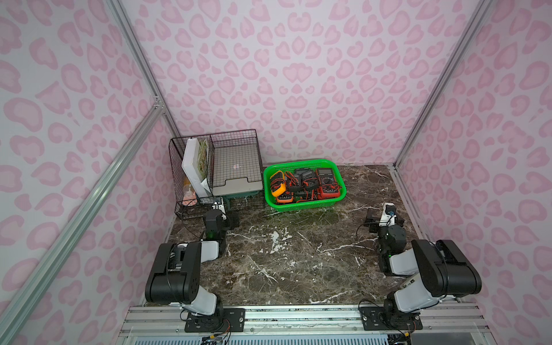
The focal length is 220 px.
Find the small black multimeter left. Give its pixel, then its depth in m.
(295, 179), 0.979 m
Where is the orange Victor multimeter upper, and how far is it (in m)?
(287, 197), 0.990 m
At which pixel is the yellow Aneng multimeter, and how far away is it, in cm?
(278, 182), 97.4 cm
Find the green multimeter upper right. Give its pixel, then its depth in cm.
(305, 179), 100.3 cm
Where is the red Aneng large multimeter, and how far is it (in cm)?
(327, 186), 99.4 cm
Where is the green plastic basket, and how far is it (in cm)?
(289, 186), 97.1 cm
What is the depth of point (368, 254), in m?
0.90
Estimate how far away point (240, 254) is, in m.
0.91
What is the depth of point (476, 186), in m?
0.78
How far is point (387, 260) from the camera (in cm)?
70.5
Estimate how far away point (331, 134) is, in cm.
111.4
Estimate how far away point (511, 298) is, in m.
0.66
